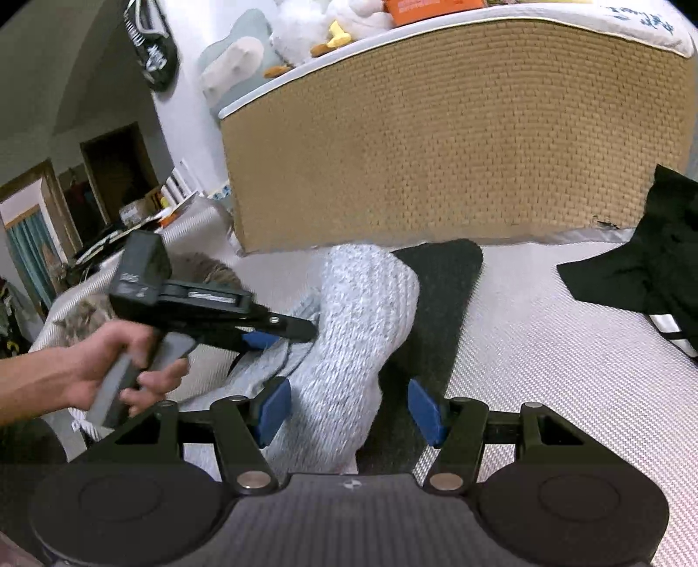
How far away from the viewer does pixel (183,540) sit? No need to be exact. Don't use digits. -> Four centimetres
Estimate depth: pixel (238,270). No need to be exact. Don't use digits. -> Eighty-two centimetres
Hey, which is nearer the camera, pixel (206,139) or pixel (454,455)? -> Pixel (454,455)
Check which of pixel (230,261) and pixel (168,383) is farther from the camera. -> Pixel (230,261)
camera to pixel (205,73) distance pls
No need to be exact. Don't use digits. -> Seventy-five centimetres
